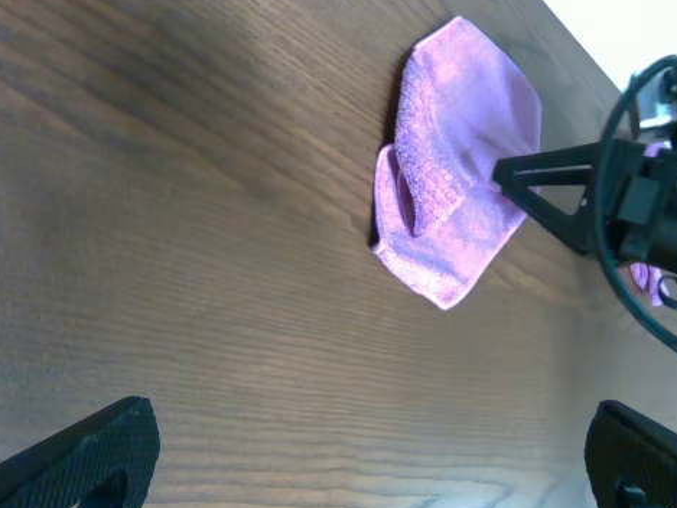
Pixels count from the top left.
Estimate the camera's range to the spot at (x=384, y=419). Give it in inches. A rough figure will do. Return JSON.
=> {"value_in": 13}
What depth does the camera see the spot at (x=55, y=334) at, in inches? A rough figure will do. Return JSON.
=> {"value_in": 8}
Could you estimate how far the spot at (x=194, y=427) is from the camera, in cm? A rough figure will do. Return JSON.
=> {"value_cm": 25}
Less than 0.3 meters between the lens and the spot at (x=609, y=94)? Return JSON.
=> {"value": false}
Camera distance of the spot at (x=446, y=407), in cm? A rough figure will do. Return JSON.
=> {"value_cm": 37}
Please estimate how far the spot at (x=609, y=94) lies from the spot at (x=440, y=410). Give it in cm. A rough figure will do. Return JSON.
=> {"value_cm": 53}
